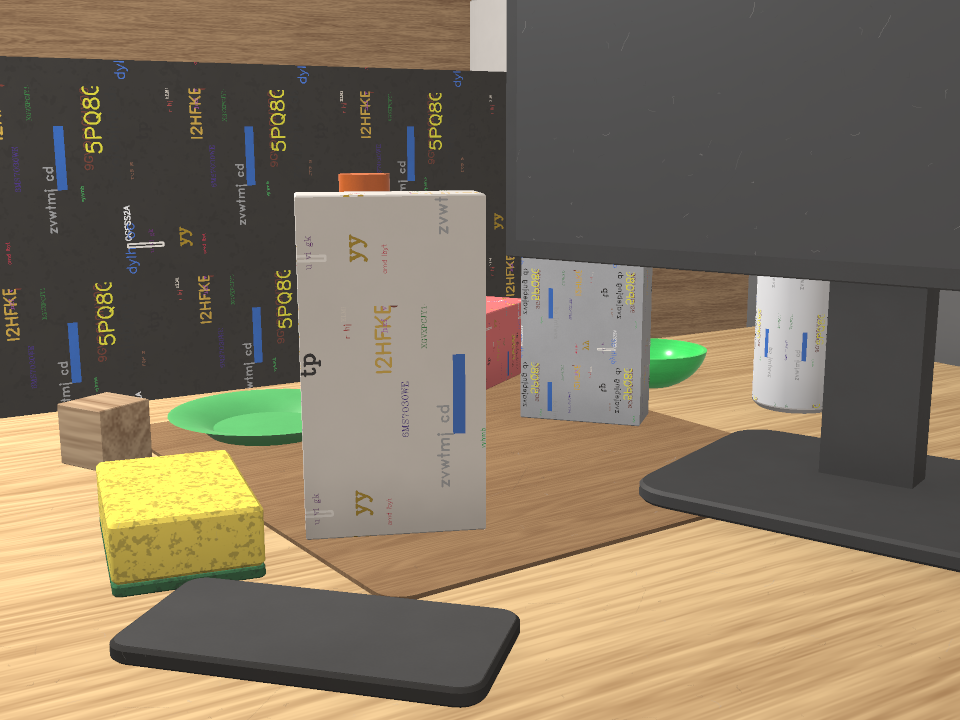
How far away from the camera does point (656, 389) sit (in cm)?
95.4

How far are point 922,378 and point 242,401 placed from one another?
1.588 ft

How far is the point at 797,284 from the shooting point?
0.849 meters

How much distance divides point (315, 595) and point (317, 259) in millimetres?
167

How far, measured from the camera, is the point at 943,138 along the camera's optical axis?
0.596m

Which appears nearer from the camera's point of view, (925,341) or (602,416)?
(925,341)

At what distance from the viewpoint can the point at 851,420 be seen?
2.169ft

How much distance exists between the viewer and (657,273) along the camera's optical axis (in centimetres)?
416.3

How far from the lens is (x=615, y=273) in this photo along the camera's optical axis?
0.808 m

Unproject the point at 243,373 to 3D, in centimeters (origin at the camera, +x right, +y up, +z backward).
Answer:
(-26.3, -1.5, -125.4)

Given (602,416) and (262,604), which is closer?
(262,604)

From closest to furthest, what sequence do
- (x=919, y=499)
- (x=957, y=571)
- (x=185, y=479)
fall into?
(x=957, y=571)
(x=185, y=479)
(x=919, y=499)

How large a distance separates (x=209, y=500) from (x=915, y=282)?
39.3 centimetres

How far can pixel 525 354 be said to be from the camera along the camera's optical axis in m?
0.841

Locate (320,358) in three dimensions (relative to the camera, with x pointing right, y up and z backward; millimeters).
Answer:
(-82, 1, -577)

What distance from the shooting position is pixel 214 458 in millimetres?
626

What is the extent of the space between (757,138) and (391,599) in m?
0.346
